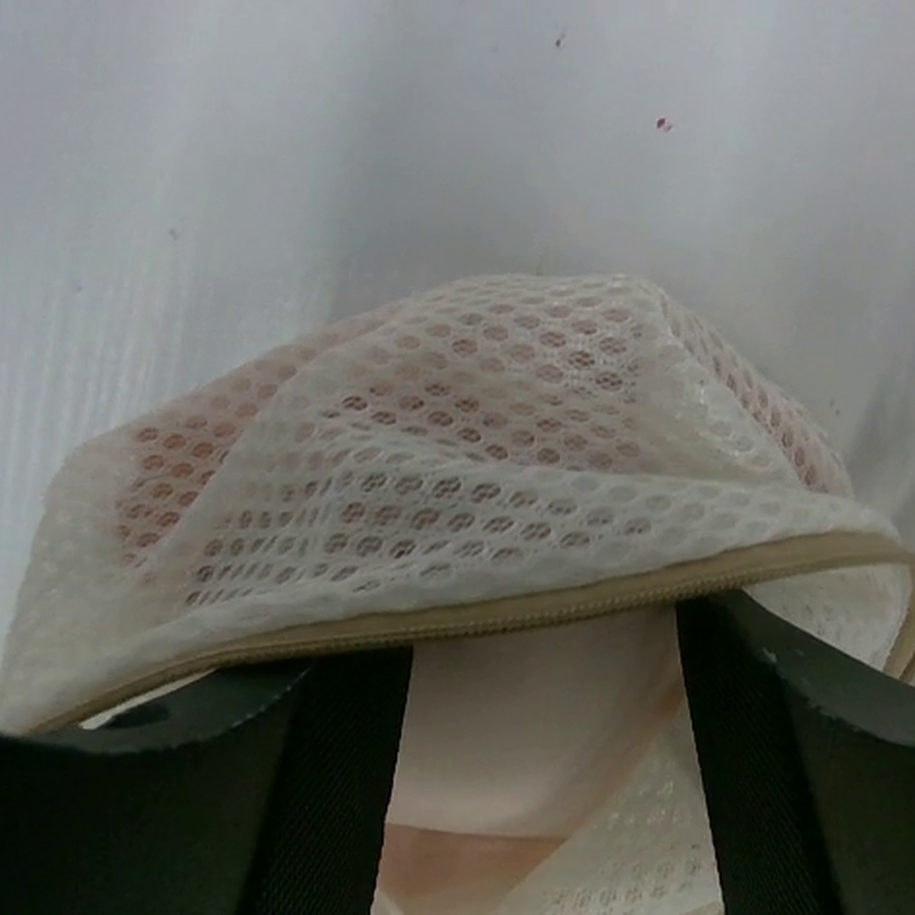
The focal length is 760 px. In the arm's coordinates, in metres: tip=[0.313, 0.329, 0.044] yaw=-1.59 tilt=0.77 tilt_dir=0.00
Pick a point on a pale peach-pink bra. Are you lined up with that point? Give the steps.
Pale peach-pink bra: at (537, 708)
Going straight down, the gripper lands at: (546, 541)
Offset right in the picture ≈ -0.001 m
Offset up in the picture ≈ -0.022 m
Picture right, in the arm's axes = (cos(yaw), sin(yaw)) = (cos(-1.59), sin(-1.59)) = (-0.019, -1.000)
Picture up, in the arm's axes = (-sin(yaw), cos(yaw)) = (1.000, -0.019)
Move = offset right × picture right + offset up × picture up = -0.001 × (-0.019, -1.000) + (-0.022) × (1.000, -0.019) = (-0.022, 0.001) m
Goal = tip + move = (0.313, 0.329) + (-0.022, 0.001) = (0.291, 0.330) m
Distance to move = √((-0.022)² + 0.001²) = 0.022 m
Lined up (within 0.02 m)? 0.022 ≥ 0.02, so no
